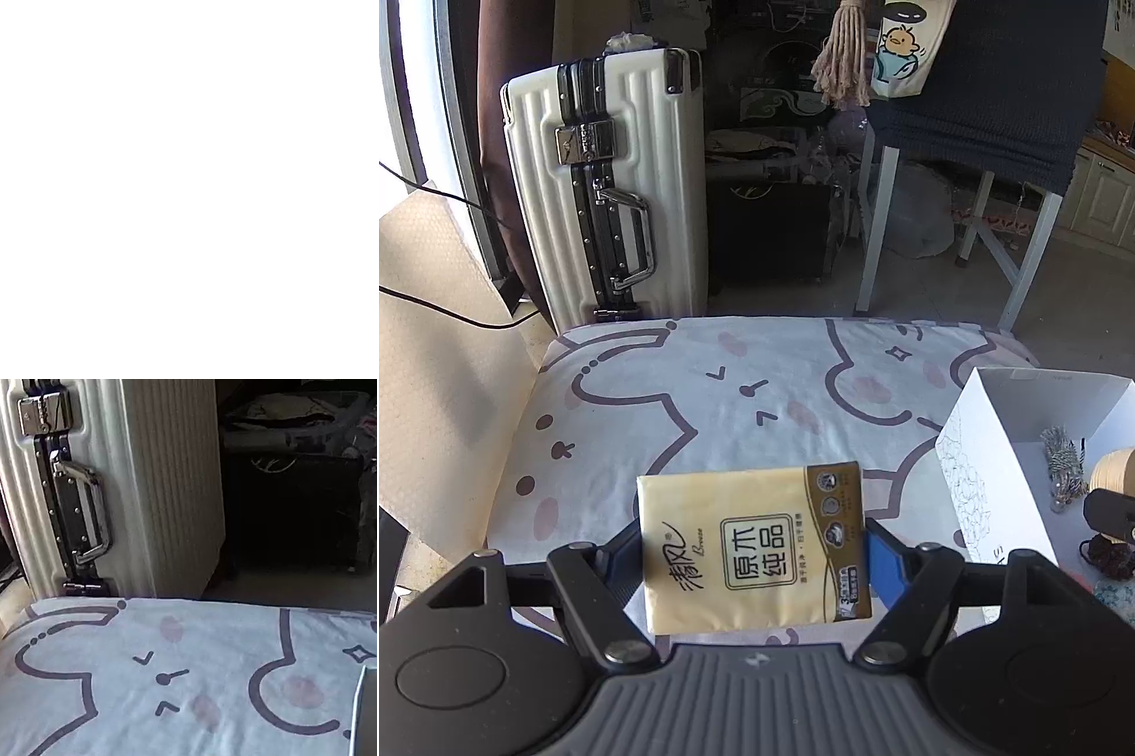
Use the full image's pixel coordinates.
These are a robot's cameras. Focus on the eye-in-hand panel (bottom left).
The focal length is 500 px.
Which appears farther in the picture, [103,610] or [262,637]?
[103,610]

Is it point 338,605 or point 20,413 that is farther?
point 338,605

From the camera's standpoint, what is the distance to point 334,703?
1.501 ft

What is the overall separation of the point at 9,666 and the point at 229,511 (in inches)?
20.67

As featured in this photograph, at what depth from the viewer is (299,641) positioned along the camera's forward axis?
0.540 meters

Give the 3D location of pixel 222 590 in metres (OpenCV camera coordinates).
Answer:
(0.064, 0.044, 0.957)

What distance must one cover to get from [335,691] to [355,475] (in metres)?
0.501

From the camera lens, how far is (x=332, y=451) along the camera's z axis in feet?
3.060

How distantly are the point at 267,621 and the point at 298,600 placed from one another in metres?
0.346

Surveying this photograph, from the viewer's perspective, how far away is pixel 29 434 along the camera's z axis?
0.610m

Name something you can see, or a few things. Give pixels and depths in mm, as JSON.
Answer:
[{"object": "white suitcase", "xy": [100, 447], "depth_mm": 599}]

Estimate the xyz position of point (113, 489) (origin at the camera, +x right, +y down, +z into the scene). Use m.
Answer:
(-0.095, -0.098, 0.623)

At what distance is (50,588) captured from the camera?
0.741 m

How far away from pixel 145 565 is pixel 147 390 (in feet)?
0.742

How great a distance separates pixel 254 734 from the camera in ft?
1.443

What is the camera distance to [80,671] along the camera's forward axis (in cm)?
56.2

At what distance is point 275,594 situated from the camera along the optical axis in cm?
92.5

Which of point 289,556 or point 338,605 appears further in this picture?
point 289,556
